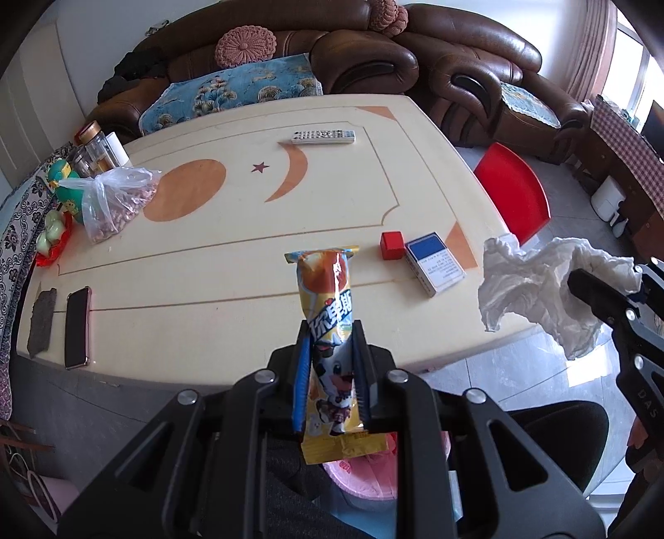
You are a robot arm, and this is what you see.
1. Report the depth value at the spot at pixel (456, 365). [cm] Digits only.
71.5
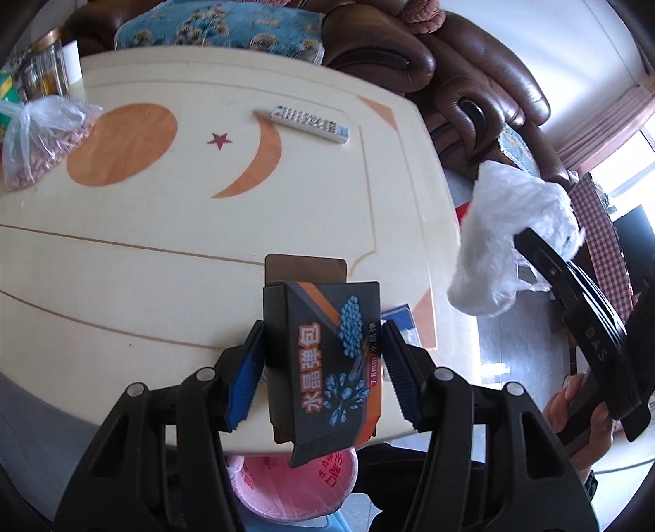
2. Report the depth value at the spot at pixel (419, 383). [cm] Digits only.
7.5
